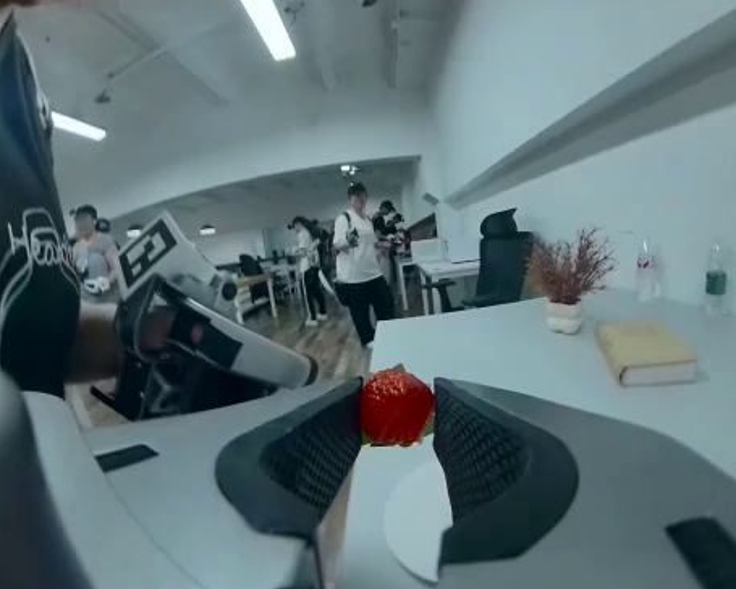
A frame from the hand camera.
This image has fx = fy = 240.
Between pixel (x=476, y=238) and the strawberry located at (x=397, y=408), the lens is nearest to the strawberry located at (x=397, y=408).
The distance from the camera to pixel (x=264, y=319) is 4.0 metres.
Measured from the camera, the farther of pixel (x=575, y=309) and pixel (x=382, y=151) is pixel (x=382, y=151).
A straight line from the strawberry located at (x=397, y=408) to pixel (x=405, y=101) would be 3.5 metres long.
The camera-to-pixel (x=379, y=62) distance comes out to 2.2 metres.
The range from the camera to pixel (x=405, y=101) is 2.5 metres.
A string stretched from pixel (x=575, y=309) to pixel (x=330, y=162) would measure 3.0 metres.
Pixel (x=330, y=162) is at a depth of 2.8 metres.
